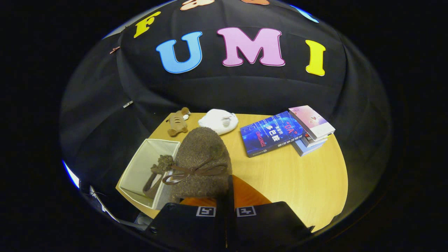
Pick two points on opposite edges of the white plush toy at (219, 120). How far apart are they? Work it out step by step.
True span ≈ 16.2 cm
Edges: (205, 114), (235, 128)
Span in the image = √((235 − 205)² + (128 − 114)²) = 33 px
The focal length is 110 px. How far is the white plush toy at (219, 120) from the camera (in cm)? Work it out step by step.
Distance from the camera = focal length × true span / span in the image = 110 × 16.2 / 33 = 54.0 cm
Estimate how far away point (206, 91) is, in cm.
72.6
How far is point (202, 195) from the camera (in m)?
0.097
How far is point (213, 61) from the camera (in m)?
0.556
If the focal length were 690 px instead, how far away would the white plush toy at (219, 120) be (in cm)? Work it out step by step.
Distance from the camera = focal length × true span / span in the image = 690 × 16.2 / 33 = 338.7 cm
